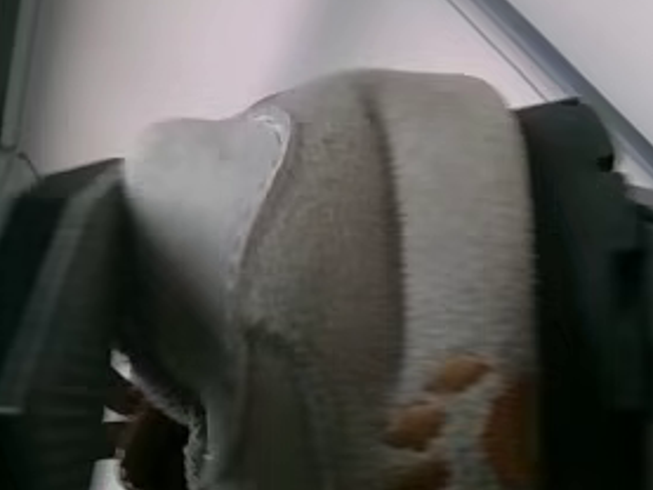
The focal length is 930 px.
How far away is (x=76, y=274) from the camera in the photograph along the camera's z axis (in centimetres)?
8.1

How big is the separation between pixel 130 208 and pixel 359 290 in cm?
2.8

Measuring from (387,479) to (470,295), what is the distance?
0.017 m

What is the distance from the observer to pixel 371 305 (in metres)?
0.080

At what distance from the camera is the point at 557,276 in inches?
3.29

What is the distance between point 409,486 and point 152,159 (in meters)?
0.042

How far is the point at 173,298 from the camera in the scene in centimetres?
8.6

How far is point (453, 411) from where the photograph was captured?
78mm

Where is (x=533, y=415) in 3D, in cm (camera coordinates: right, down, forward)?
(1.7, 1.4, 7.9)

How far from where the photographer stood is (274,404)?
3.11 inches

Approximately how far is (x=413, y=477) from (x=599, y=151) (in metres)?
0.039

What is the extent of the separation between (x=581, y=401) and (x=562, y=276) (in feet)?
0.035

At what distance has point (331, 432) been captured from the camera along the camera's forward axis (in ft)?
0.258

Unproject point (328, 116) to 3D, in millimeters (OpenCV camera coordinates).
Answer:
(0, -13, 91)

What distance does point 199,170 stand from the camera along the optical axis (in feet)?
0.301

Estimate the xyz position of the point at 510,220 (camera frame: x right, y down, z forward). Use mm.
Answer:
(17, -2, 86)

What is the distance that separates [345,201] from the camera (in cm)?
8.5
